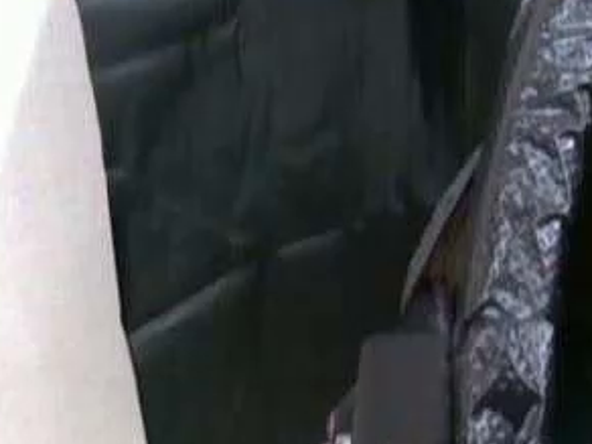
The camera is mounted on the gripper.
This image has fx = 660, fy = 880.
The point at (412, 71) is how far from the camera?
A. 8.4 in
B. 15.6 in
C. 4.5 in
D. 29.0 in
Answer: B
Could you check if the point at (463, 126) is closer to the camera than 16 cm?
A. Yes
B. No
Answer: B
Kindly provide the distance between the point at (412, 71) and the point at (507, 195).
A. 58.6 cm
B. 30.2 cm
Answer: B
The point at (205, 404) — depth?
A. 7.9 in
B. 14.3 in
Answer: B
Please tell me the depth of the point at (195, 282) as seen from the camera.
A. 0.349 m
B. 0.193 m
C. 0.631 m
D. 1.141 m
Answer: A
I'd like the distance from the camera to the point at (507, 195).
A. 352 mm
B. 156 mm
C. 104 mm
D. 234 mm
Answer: C
